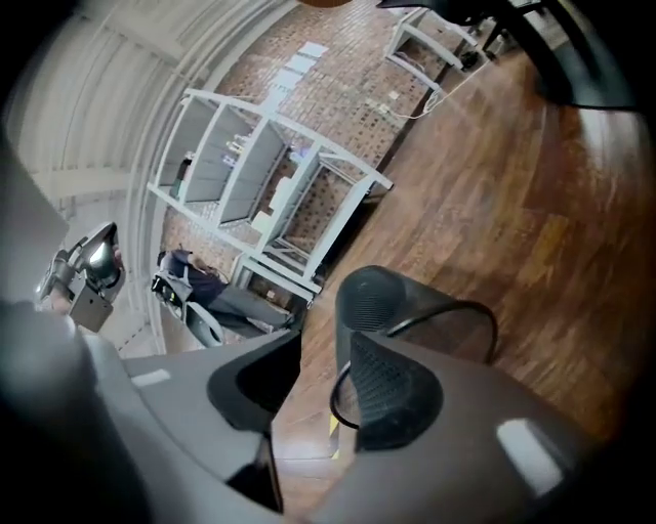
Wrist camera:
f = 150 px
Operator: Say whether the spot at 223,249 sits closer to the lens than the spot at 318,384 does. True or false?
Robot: False
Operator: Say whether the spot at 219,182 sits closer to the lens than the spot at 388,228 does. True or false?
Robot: False
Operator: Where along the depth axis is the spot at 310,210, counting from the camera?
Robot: ~1.53 m
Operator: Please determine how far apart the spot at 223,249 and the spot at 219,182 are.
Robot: ~0.77 m
